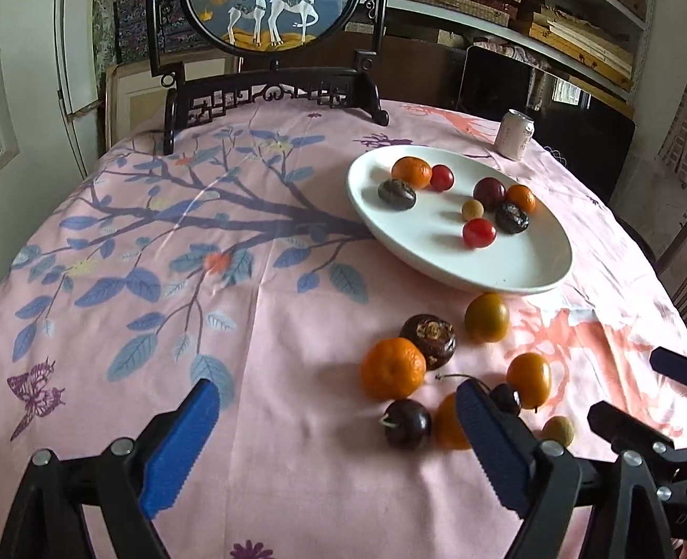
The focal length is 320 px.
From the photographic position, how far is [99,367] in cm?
17.4

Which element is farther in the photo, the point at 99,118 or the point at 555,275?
the point at 99,118

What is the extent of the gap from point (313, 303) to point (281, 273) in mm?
39

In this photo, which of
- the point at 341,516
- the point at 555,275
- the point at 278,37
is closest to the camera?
the point at 341,516

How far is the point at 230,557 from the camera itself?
0.363 ft

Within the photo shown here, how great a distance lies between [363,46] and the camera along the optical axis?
97.8 cm

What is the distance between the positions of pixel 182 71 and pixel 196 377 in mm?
474

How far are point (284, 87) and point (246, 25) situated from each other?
144 mm

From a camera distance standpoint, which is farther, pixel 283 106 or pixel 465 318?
pixel 283 106

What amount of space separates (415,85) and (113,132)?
1302 mm

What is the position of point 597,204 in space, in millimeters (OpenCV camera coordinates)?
(468, -143, 444)

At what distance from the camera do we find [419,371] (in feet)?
0.593

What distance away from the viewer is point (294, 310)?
231 mm

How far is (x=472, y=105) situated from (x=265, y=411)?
4.269 feet

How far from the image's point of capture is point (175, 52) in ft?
3.042

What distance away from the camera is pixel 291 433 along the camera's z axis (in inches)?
6.69

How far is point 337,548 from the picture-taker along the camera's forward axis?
12.4 cm

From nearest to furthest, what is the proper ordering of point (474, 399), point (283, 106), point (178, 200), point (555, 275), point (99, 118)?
point (474, 399), point (555, 275), point (178, 200), point (283, 106), point (99, 118)

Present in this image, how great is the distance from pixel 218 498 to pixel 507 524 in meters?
0.171

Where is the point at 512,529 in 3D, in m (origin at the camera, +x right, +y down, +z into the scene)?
(0.104, 0.150, 0.130)

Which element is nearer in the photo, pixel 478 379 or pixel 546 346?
pixel 478 379

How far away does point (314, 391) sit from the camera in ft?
0.625

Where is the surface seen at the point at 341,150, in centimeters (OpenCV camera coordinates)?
(-0.2, -17.8, 41.9)
